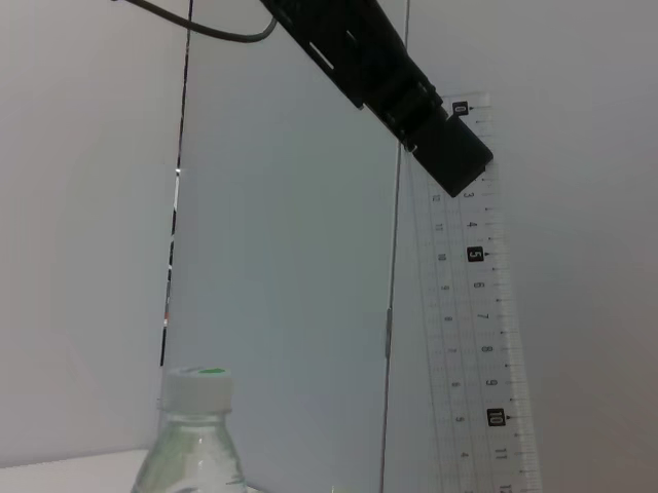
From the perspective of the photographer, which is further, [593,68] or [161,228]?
[161,228]

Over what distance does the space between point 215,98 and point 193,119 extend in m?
0.052

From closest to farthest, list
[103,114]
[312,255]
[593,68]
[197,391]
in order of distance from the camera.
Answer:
[197,391] < [593,68] < [312,255] < [103,114]

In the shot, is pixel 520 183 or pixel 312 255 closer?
pixel 520 183

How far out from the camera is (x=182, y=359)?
83.1 cm

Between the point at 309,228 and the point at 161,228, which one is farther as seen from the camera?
the point at 161,228

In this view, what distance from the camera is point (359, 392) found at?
615 mm

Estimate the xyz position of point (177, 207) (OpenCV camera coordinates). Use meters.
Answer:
(-0.220, -0.056, 0.868)

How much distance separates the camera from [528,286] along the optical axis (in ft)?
1.657

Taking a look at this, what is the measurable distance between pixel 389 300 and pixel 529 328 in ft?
0.472

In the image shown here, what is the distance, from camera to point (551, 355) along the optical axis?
488 mm

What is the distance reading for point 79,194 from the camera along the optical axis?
31.46 inches

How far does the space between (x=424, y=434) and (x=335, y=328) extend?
0.143 metres

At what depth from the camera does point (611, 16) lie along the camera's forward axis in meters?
0.478

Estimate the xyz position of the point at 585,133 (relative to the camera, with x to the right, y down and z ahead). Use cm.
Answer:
(19.3, -8.9, 48.4)

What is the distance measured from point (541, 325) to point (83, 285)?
1.883 feet

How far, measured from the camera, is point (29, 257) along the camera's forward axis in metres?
0.761

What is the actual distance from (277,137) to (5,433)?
1.558 ft

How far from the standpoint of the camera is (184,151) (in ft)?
2.844

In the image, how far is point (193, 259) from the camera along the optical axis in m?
0.832

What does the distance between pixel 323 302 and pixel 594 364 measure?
0.931 ft

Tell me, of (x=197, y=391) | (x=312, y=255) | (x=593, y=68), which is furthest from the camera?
(x=312, y=255)

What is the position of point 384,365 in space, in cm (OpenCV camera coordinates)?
(4.7, 11.3, 59.8)
